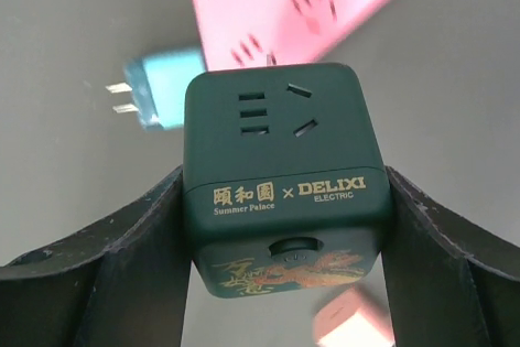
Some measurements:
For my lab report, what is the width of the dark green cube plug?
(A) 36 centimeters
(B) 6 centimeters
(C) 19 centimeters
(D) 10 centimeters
(B)
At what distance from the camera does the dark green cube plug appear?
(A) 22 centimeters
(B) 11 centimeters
(B)
